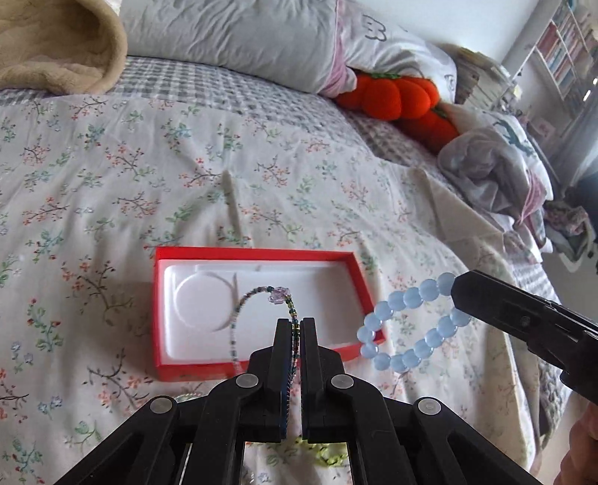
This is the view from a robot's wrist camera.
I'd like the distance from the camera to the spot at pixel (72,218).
The spot at pixel (72,218) appears at a camera distance of 8.4 inches.
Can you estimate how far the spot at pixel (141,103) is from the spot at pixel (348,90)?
Taking depth into account, the spot at pixel (348,90) and the spot at pixel (141,103) are 23.2 inches apart.
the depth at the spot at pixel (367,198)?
The spot at pixel (367,198) is at a depth of 19.1 inches.
